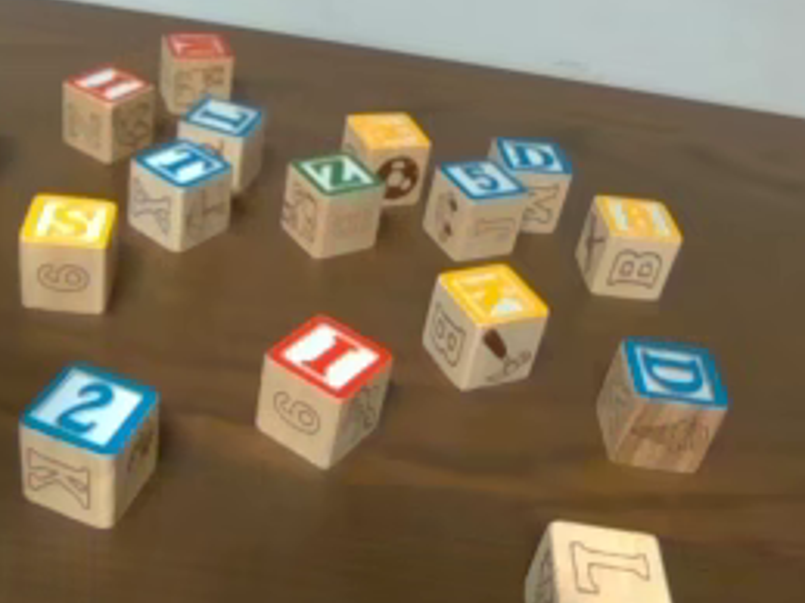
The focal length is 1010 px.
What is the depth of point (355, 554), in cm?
29.2
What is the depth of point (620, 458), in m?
0.337
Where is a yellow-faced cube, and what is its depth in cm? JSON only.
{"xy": [486, 312], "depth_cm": 34.4}
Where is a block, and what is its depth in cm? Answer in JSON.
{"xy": [94, 418], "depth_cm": 28.0}
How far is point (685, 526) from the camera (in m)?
0.318
